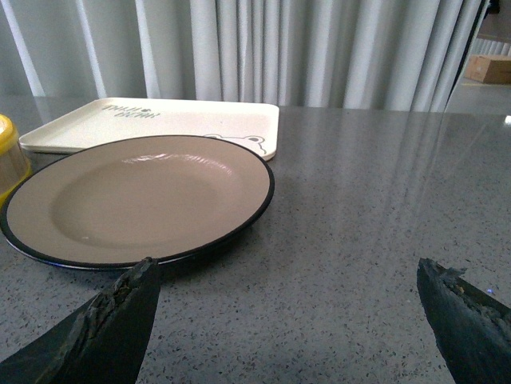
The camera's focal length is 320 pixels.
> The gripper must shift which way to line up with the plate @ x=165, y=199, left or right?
left
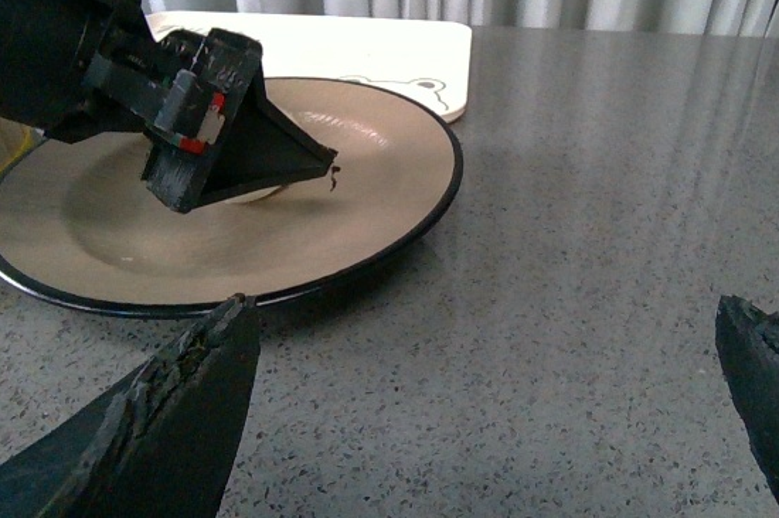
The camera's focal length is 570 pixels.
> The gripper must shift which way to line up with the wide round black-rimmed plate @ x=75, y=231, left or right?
left
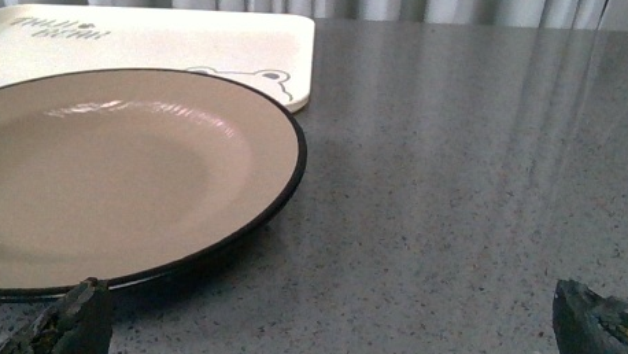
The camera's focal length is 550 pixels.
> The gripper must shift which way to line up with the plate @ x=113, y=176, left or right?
left
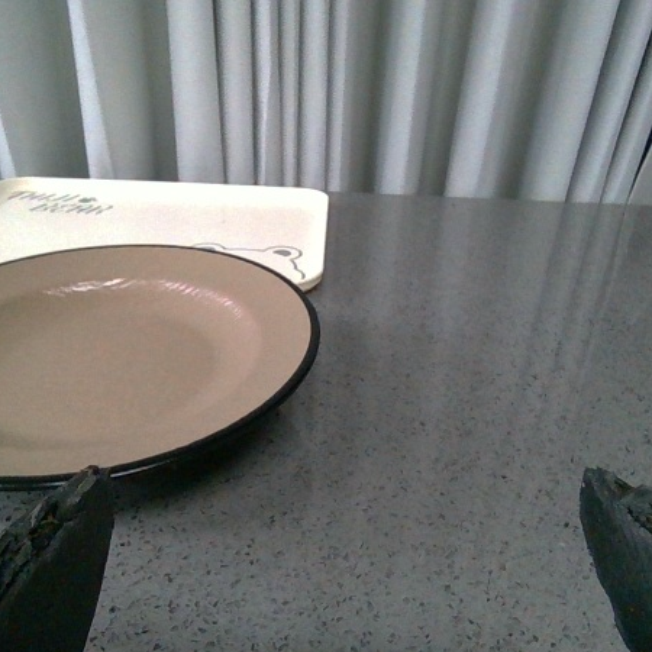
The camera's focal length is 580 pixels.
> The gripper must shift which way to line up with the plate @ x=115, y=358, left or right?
left
